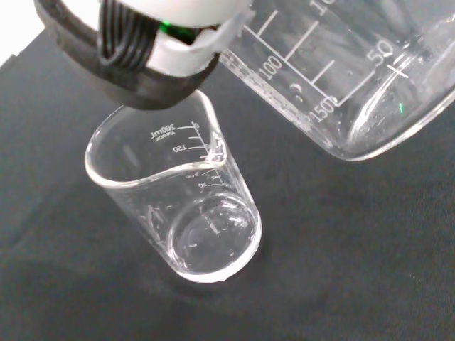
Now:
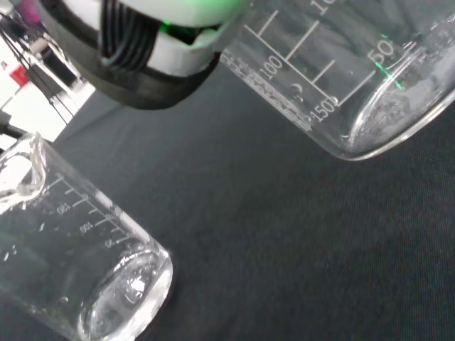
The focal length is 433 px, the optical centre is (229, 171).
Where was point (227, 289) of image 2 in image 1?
[321, 265]
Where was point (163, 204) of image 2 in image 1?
[241, 150]
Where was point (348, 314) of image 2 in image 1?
[437, 326]
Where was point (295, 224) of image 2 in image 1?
[390, 230]
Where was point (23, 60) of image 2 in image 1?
out of view
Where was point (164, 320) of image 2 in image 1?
[257, 270]
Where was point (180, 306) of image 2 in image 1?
[272, 263]
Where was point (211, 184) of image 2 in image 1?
[296, 150]
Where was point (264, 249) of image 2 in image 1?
[358, 241]
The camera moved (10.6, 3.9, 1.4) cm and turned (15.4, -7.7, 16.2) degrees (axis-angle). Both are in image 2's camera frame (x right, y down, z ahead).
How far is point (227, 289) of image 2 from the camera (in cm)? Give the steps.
Same point in image 1: (321, 265)
Lens distortion: small
Corrected for the turn = (321, 265) rotated by (-15.4, 7.7, -16.2) degrees = (440, 360)
Shift in x = 440 - 227 = 213 px
Pixels from centre = 440 - 229 = 211 px
Depth = (focal length × move right - pixels from centre × move ahead) / shift = (433 × 10.6 - 211 × 1.4) / 213 = (4589.8 - 295.4) / 213 = 4294.4 / 213 = 20.2 cm
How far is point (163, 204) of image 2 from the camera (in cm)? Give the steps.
Same point in image 1: (241, 150)
Lens distortion: small
Corrected for the turn = (241, 150) rotated by (-15.4, 7.7, -16.2) degrees = (311, 256)
Shift in x = 311 - 163 = 148 px
Pixels from centre = 311 - 229 = 82 px
Depth = (focal length × move right - pixels from centre × move ahead) / shift = (433 × 10.6 - 82 × 1.4) / 148 = (4589.8 - 114.8) / 148 = 4475 / 148 = 30.2 cm
